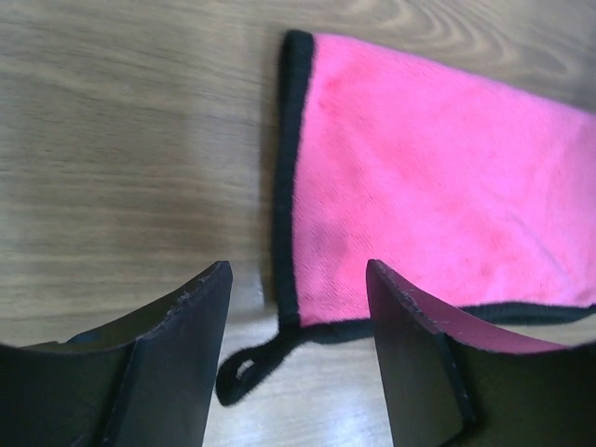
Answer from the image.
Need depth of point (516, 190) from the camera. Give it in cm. 21.5 centimetres
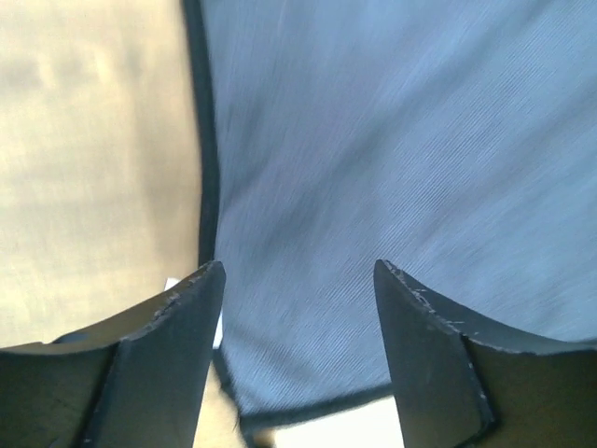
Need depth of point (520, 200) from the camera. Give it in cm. 19.7 centimetres
